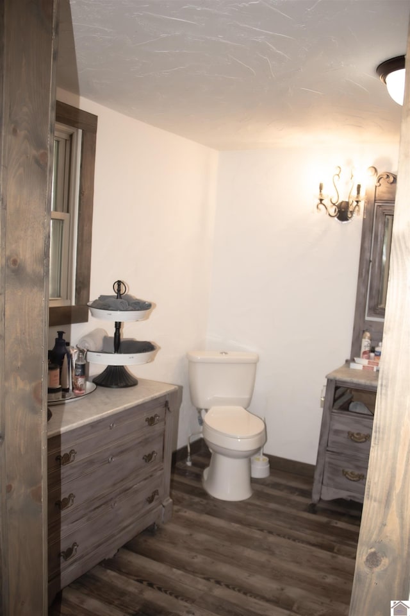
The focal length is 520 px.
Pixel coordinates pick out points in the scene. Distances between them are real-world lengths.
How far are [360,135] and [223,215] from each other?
122 centimetres

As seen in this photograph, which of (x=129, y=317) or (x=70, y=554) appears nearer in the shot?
(x=70, y=554)

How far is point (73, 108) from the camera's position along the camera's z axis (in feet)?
8.80

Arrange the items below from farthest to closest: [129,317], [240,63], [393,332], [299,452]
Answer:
[299,452] → [129,317] → [240,63] → [393,332]

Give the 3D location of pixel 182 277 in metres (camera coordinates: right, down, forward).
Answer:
(-0.16, -0.22, 3.80)

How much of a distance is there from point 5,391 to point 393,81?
71.8 inches

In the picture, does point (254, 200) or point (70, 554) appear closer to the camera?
point (70, 554)

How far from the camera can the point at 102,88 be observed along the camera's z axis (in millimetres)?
2584

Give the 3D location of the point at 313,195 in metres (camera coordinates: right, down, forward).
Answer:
(0.77, -0.80, 3.70)

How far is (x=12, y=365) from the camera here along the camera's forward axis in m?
1.53

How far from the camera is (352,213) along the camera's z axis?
3561mm

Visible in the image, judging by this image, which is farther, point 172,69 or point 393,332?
point 172,69

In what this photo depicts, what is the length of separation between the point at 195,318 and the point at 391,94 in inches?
90.6

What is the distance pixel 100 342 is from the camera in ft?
9.20

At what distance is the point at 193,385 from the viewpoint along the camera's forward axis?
3709 mm

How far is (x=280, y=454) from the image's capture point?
393 centimetres

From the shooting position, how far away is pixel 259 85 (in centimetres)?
238

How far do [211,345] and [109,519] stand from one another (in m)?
1.91

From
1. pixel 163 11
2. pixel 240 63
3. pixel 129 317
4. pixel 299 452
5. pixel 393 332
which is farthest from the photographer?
pixel 299 452

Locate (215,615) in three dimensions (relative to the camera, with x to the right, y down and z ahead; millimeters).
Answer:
(46, 1329, 2250)

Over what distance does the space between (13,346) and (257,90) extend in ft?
5.48

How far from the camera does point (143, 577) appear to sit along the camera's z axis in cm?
247

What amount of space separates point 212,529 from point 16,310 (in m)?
2.01
